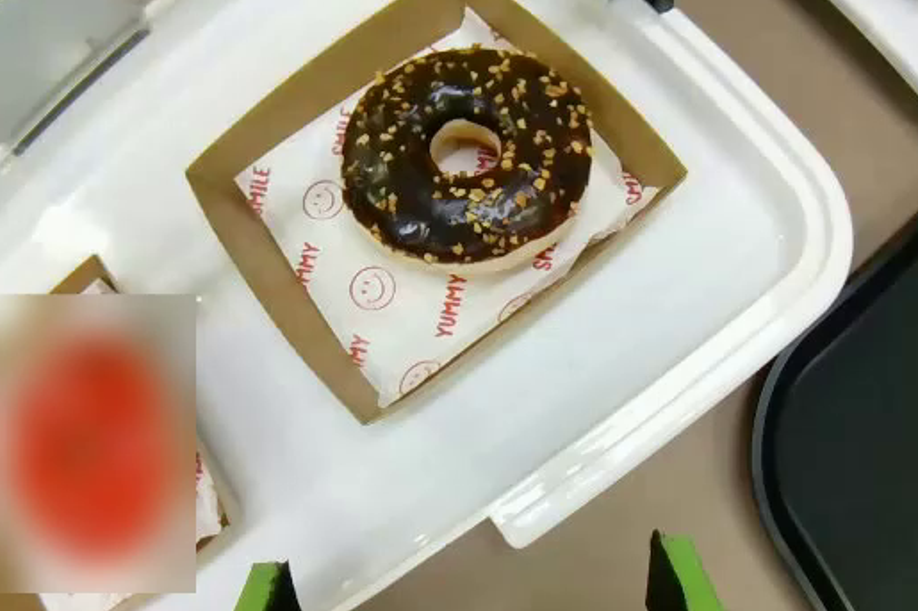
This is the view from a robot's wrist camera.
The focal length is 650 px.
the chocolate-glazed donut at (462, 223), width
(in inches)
3.4 inches
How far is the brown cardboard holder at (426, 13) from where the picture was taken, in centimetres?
24.0 centimetres
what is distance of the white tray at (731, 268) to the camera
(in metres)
0.221 metres
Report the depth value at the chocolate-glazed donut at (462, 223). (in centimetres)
21.1 centimetres
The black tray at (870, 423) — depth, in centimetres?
20.9 centimetres
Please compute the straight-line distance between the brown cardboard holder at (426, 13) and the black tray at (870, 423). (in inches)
9.6 inches
